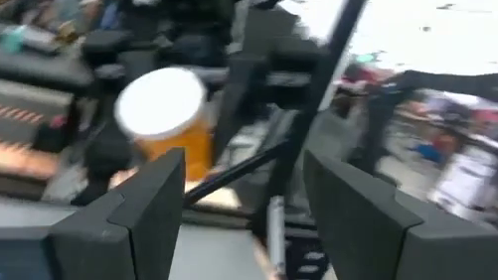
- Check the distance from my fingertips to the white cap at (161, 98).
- Roughly 7.7 centimetres
